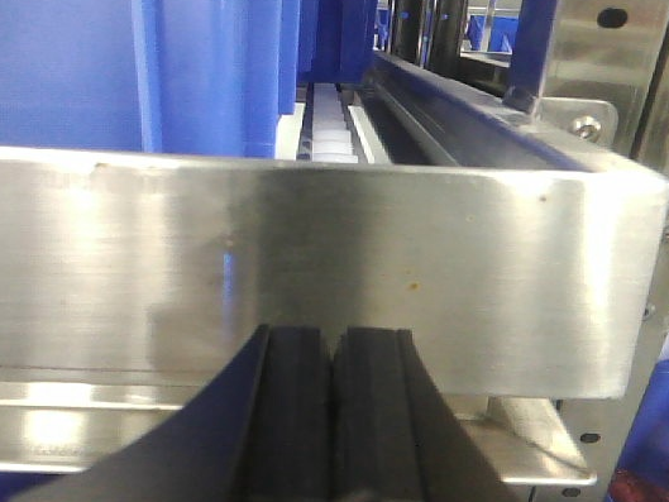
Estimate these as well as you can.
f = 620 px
How far apart, point to point, are the surface at (143, 189) and the surface at (103, 209) in millimeters? Just the number.
12
The surface at (103, 209) is how far from the camera in millimeters? Just the number.
170
Estimate depth: the surface at (320, 287). (in millimeters) Just the number.
180
Guess how far the surface at (13, 189) is from the lens. (in millimeters) Just the number.
174
How far is the surface at (270, 472) from me, looking through this camera in millimeters? Just the number.
77
